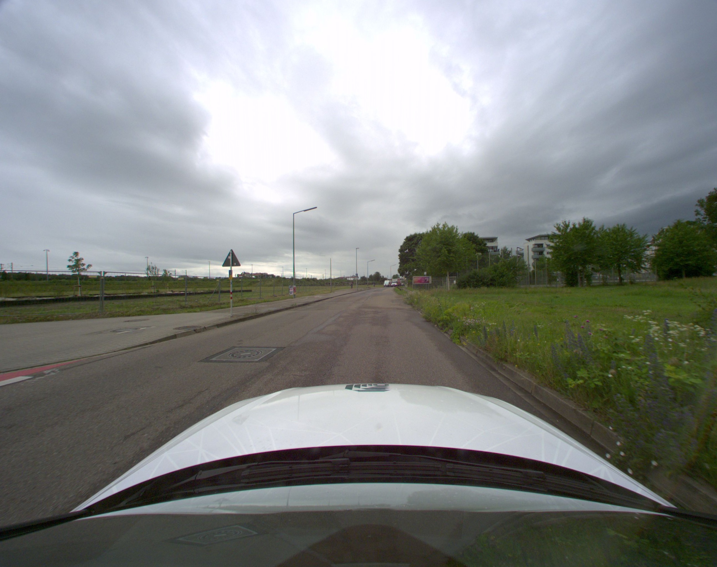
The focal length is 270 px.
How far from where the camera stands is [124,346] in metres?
6.29

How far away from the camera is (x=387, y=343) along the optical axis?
6.64 metres

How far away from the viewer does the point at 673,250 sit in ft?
123

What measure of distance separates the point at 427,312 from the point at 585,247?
113 ft

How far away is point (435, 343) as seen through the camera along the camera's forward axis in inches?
261

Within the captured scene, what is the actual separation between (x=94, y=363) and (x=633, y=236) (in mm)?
60971

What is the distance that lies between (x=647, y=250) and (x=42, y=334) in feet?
203

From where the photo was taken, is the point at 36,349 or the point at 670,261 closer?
the point at 36,349

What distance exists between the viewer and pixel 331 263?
4333 centimetres

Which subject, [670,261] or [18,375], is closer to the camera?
[18,375]

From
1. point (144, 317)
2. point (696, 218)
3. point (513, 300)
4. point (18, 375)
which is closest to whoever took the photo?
point (18, 375)

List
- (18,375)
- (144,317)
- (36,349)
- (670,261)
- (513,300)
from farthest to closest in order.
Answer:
(670,261), (513,300), (144,317), (36,349), (18,375)

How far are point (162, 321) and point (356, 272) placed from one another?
45.9m

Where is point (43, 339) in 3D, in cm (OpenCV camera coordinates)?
(-825, 147, 690)

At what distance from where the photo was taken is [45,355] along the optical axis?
5.46 m

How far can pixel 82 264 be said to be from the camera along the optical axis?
34007 mm

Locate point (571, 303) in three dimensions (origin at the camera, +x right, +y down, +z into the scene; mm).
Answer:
(10349, 1038, 13336)

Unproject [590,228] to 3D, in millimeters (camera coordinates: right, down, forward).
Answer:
(27573, -6357, 32592)

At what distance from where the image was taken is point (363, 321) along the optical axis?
10276mm

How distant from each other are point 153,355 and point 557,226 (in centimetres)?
4364

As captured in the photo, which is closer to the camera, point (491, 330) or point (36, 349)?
point (491, 330)

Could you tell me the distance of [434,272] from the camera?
130 ft

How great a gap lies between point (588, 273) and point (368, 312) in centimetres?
4444
